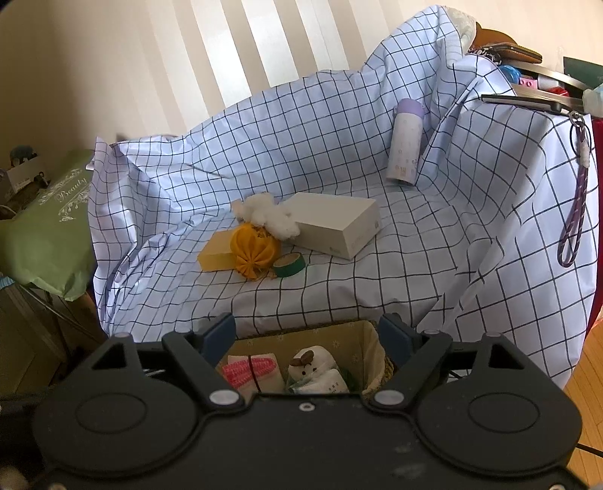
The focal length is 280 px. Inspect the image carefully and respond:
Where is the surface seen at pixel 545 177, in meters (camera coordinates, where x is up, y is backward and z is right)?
(0.075, -0.212, 0.250)

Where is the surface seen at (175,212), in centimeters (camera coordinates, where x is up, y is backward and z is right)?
(9.2, -67.2, -34.8)

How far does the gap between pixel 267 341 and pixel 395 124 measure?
47.8 centimetres

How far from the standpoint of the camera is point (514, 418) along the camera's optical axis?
1.55 inches

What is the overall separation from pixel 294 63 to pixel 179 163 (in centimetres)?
38.3

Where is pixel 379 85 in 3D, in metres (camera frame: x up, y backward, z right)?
(0.357, -0.531, 0.155)

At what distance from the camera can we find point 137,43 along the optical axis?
51.4 centimetres

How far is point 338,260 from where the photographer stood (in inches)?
15.47

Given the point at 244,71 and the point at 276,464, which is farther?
the point at 244,71

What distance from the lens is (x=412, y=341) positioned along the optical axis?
90 mm

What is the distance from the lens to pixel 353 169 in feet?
2.041

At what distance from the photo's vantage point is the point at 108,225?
0.497 metres

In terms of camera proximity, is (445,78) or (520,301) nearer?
(520,301)

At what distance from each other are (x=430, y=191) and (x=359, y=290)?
0.274 metres

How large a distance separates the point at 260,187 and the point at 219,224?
134mm

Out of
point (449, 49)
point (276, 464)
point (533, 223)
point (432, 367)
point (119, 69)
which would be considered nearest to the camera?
point (276, 464)

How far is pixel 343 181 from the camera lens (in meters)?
0.638

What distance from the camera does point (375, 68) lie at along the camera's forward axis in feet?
1.731

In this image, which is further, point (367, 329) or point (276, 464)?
point (367, 329)

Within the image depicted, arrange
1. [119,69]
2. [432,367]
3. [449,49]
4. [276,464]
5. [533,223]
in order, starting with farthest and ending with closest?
[119,69]
[449,49]
[533,223]
[432,367]
[276,464]

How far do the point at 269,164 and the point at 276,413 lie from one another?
2.123 ft

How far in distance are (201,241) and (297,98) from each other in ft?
1.262

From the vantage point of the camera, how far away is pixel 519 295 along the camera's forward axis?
0.258 m
